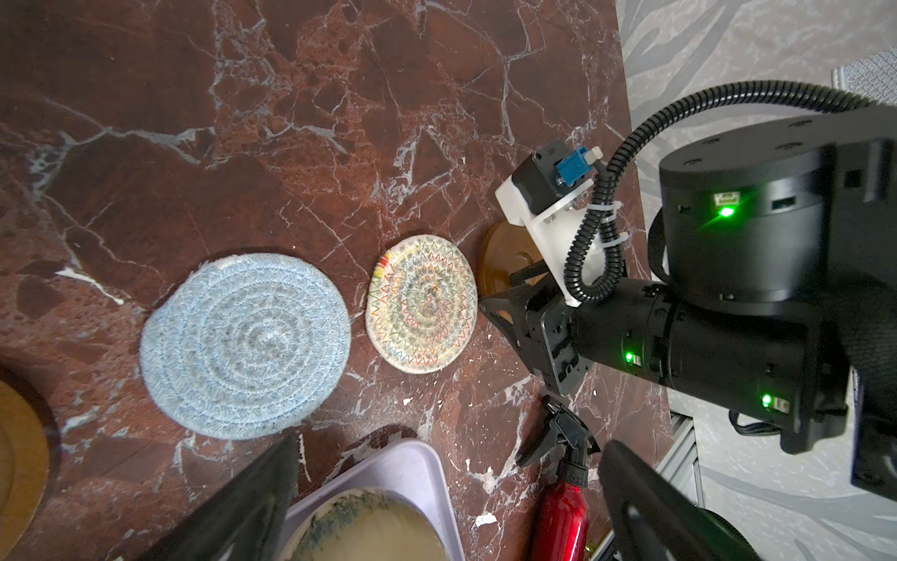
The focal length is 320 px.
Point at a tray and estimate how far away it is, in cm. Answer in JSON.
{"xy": [403, 468], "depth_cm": 24.7}
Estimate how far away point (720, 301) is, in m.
0.133
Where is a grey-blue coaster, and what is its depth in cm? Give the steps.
Location: (244, 343)
Edges: (184, 283), (312, 411)
Size in pixels = √((312 - 184)² + (411 - 283)²) = 181 px
Actual size ≈ 10.3 cm
Depth = focal length · actual size / size in pixels = 320 · 10.3 / 181 = 18.2 cm
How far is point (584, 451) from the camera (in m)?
0.336
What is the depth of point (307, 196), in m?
0.216
